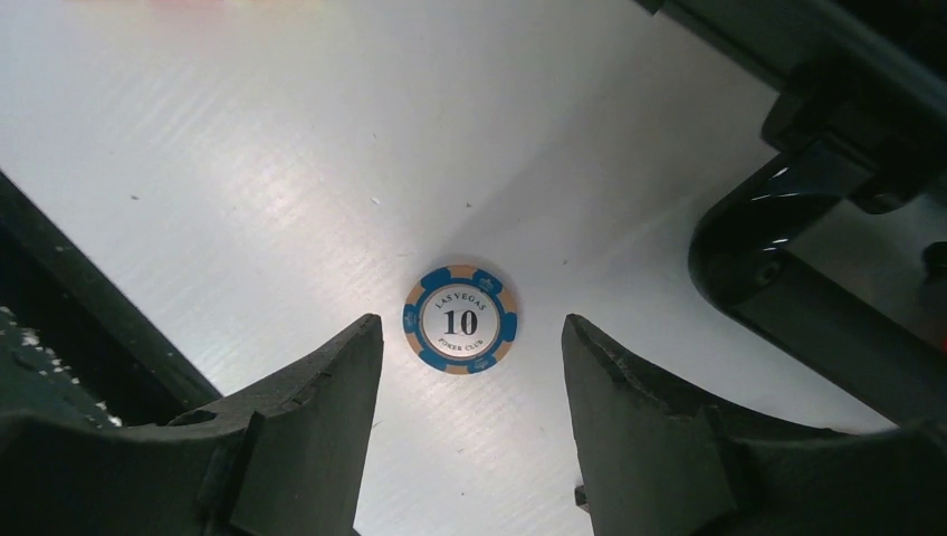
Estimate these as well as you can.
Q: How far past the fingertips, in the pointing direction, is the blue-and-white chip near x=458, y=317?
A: 1.3 cm.
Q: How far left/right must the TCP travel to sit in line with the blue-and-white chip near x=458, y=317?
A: Left 0.5 cm.
